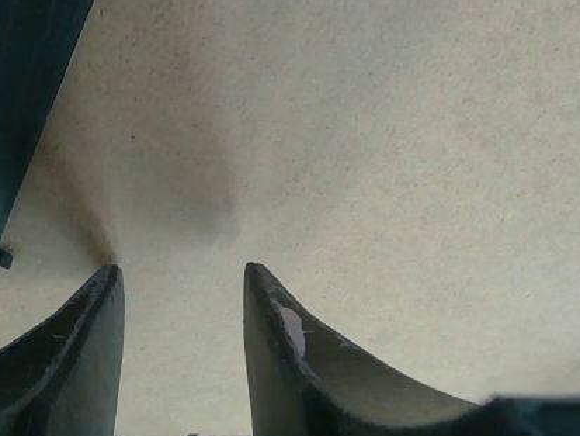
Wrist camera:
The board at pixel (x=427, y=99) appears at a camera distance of 154 millimetres.
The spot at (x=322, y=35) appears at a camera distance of 130 millimetres.
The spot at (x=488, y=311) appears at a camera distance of 246 millimetres.
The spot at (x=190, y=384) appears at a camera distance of 214 millimetres.
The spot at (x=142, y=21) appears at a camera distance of 113 millimetres.
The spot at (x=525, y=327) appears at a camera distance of 267 millimetres.
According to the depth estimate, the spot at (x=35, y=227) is 139 millimetres from the camera.
